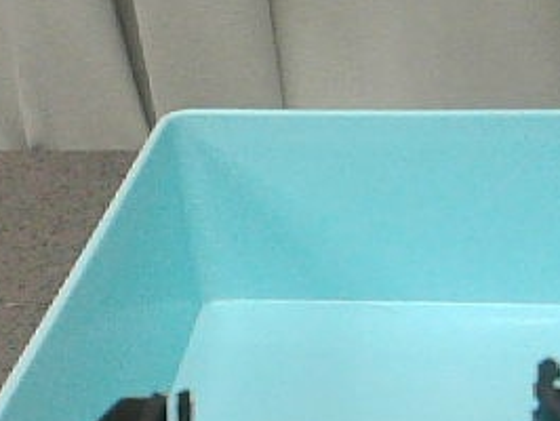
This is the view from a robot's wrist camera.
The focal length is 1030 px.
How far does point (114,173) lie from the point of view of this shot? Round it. It's about 66 centimetres away.
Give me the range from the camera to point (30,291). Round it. Close to 54 centimetres.
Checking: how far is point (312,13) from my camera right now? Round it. About 64 centimetres.
